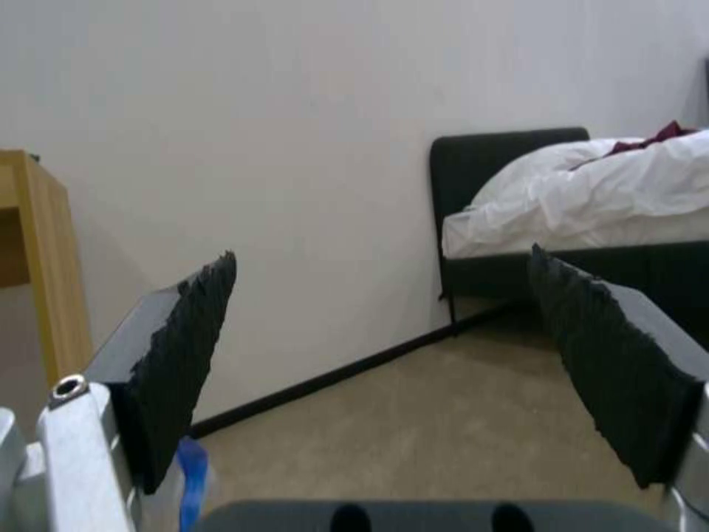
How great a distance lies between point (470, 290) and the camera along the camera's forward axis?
185.1 centimetres

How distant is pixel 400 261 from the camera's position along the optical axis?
1922 millimetres

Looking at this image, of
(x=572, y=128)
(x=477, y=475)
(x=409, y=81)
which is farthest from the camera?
(x=572, y=128)

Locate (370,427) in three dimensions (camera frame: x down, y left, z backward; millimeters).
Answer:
(424, -57, -1266)

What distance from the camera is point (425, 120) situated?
2.032m

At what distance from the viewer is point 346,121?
1.807 meters

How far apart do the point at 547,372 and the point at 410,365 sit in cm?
59.5

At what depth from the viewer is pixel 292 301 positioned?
1.654 m

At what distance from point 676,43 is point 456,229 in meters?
3.248

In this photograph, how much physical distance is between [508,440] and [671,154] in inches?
31.62

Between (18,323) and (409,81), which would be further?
(409,81)

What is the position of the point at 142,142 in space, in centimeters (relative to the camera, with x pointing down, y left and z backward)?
(-36.2, 82.3, -139.9)

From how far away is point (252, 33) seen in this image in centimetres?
159.7

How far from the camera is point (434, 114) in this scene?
206.2cm

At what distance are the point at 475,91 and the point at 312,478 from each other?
1.926 m

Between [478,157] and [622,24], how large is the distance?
6.607ft

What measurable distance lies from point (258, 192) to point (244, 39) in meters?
0.505

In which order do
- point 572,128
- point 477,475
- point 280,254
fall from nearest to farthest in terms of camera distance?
point 477,475
point 280,254
point 572,128

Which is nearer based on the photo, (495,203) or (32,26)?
(32,26)

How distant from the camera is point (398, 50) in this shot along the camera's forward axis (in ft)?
6.418

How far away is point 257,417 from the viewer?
5.054 feet

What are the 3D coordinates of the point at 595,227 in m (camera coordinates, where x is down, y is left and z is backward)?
(-0.102, -0.837, -1.242)
